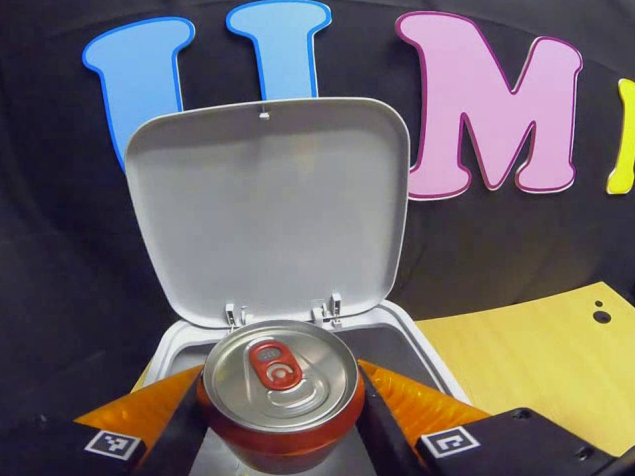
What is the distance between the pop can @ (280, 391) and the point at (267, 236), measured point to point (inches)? Straight line: 5.7 in.
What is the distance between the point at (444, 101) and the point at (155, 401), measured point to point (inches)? Straight line: 18.2 in.
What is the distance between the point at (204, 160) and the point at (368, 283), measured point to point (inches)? Straight line: 6.8 in.
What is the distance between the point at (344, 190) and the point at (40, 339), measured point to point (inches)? Straight line: 27.9 in.
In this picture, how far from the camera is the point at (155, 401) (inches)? The point at (155, 401) sits about 3.8 in away.
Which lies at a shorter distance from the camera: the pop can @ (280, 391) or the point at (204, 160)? The pop can @ (280, 391), I think.
